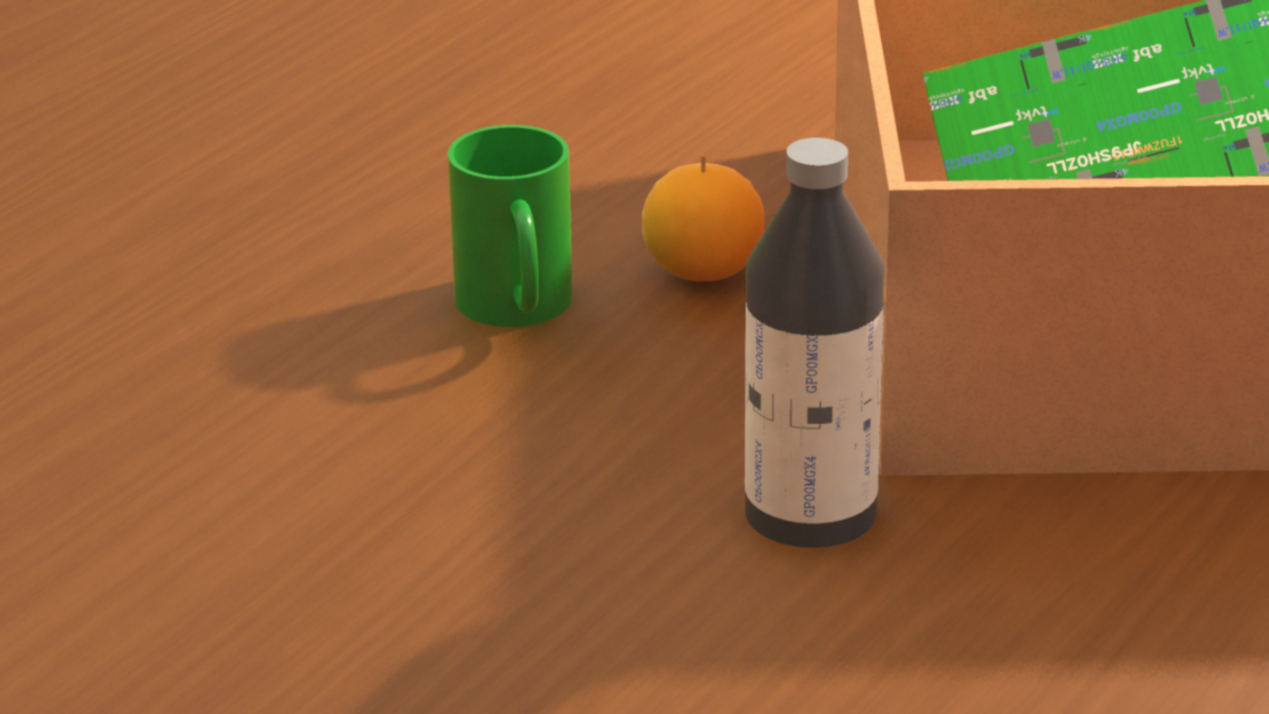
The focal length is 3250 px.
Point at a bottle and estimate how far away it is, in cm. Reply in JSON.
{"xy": [813, 361], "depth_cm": 160.8}
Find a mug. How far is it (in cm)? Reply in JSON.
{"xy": [510, 225], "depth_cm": 183.2}
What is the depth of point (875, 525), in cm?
168.1
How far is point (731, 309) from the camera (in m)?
1.880
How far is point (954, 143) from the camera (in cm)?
183.6
